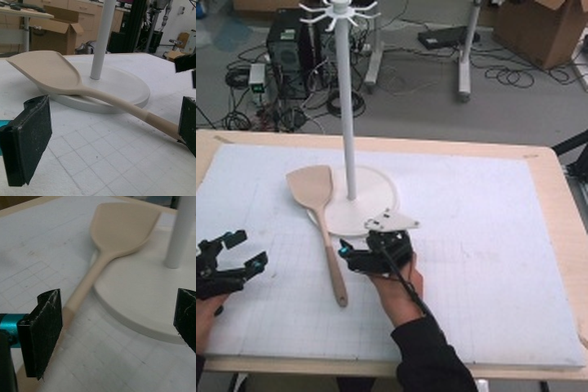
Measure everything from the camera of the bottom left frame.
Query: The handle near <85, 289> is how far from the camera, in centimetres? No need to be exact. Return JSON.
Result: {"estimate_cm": 20}
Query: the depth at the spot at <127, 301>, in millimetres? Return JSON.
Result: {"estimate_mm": 186}
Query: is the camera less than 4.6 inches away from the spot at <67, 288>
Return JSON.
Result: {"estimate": false}
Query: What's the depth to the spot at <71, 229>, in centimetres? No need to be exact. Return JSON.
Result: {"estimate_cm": 33}
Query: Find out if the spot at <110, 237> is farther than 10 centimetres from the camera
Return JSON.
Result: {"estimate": true}
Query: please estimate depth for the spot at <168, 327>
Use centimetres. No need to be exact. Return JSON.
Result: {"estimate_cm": 16}
